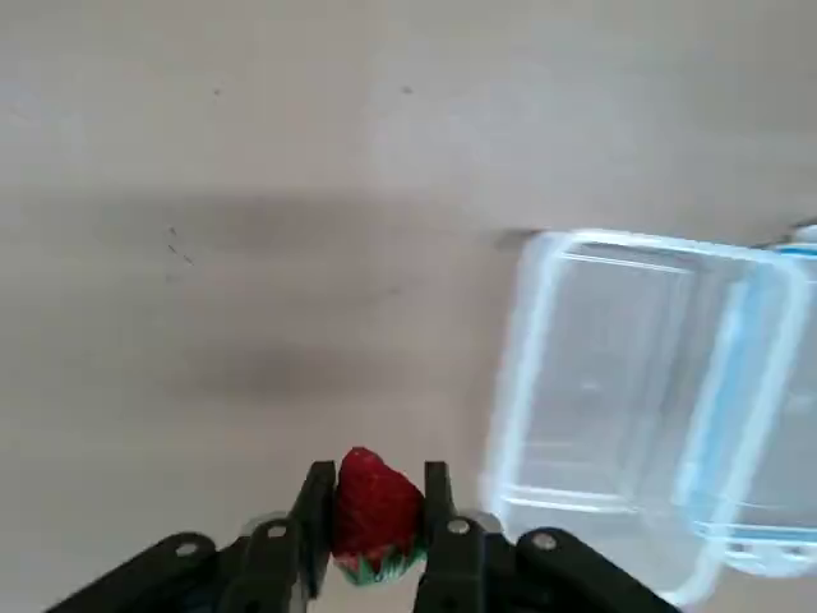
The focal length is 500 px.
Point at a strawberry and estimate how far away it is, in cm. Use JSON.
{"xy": [373, 510], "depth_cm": 14.0}
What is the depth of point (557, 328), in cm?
30.5
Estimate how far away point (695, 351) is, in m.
0.307
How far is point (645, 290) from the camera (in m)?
0.300
